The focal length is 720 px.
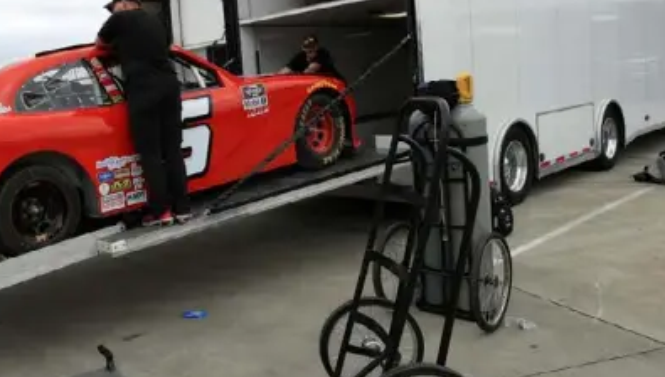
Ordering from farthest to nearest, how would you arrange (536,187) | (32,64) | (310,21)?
(536,187)
(310,21)
(32,64)

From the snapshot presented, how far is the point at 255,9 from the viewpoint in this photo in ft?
24.2

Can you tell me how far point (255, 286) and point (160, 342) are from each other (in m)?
1.23

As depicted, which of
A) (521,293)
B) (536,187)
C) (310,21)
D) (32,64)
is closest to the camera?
(32,64)

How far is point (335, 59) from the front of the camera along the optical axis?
8.21 metres

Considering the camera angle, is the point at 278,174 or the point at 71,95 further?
the point at 278,174

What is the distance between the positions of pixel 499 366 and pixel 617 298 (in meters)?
1.41

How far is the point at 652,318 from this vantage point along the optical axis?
470 cm

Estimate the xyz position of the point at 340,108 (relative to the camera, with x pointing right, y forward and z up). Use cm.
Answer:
(7, 650, 72)

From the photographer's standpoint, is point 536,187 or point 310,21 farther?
point 536,187

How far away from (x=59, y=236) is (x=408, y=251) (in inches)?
87.8

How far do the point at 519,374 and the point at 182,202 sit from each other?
2.27 meters

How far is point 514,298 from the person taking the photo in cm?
516

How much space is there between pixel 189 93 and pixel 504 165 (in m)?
3.42

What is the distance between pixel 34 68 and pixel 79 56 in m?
0.33

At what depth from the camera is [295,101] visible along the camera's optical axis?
19.3 ft

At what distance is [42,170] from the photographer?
4171mm

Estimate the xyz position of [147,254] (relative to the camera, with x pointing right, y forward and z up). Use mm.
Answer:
(-1778, 6853, -642)

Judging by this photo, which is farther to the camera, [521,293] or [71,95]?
[521,293]

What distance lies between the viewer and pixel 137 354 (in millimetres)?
4375

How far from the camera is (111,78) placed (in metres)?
4.68

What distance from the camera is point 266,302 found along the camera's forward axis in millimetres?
5288

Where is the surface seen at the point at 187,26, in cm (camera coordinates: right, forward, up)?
(-195, 949, 219)
